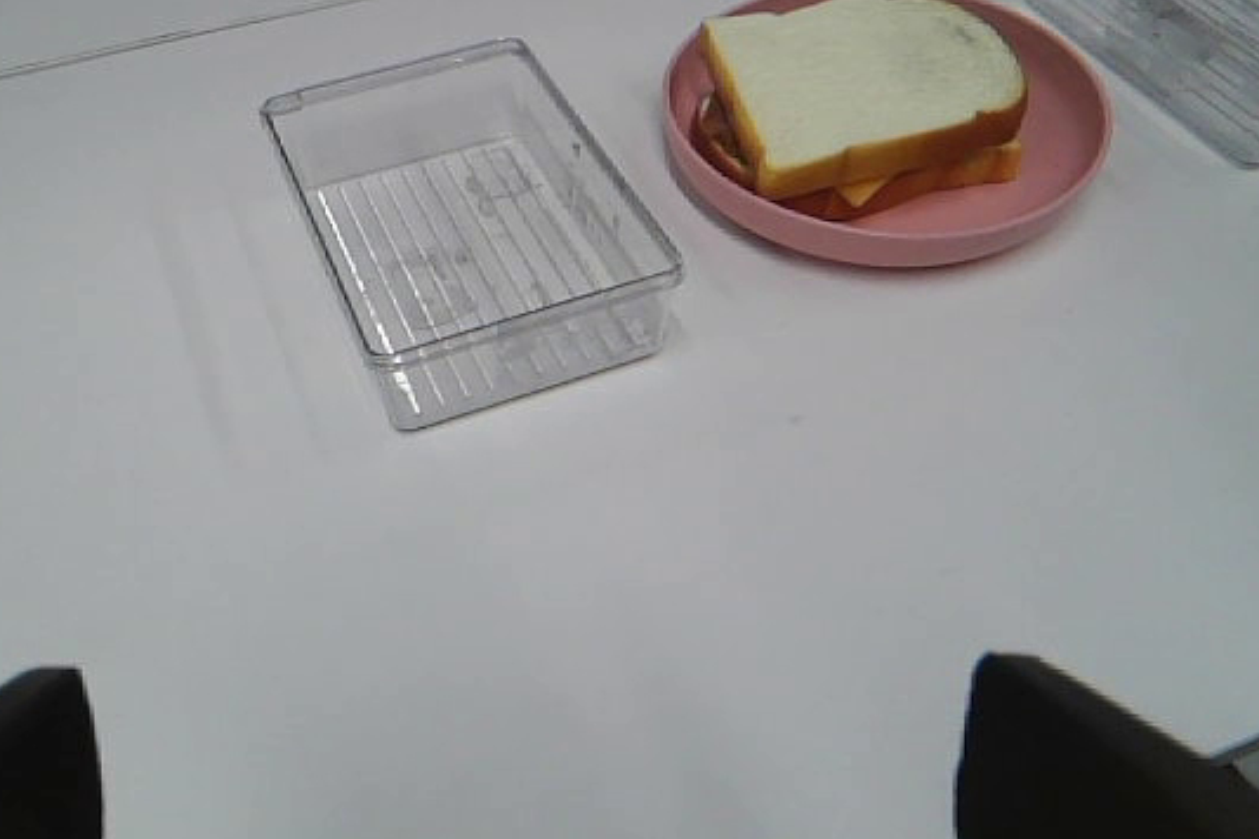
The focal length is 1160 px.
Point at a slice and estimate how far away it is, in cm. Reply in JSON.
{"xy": [847, 88], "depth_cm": 53.7}
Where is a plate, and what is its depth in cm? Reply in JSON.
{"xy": [951, 227], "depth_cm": 53.9}
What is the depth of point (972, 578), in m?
0.422
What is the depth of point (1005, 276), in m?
0.525
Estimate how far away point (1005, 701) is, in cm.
11.1
